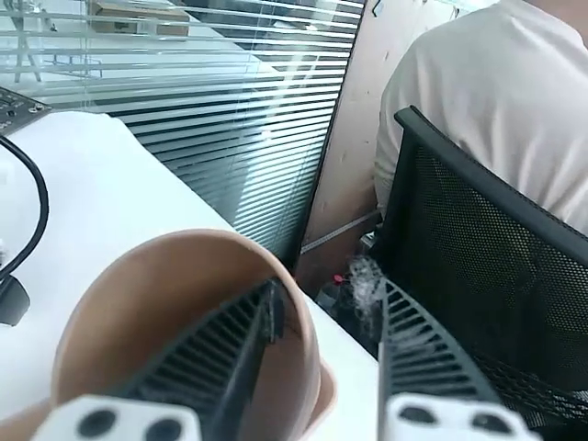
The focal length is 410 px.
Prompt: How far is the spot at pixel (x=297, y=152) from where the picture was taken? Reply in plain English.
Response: Close to 109.0 centimetres.

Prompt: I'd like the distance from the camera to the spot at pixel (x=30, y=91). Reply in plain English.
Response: Somewhere near 59.3 centimetres.

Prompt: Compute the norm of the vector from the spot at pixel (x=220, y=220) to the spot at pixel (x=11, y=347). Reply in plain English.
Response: 24.2 centimetres or so.

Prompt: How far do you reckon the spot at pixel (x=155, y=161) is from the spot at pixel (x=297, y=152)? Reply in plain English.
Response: I get 57.7 centimetres.

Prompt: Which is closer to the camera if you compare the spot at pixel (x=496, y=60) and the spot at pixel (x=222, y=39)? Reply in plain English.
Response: The spot at pixel (x=496, y=60) is the nearer one.

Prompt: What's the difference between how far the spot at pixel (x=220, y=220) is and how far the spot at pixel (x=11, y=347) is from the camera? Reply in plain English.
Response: It's 18.3 centimetres deeper.

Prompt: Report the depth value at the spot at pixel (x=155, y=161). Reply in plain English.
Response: Roughly 55.2 centimetres.

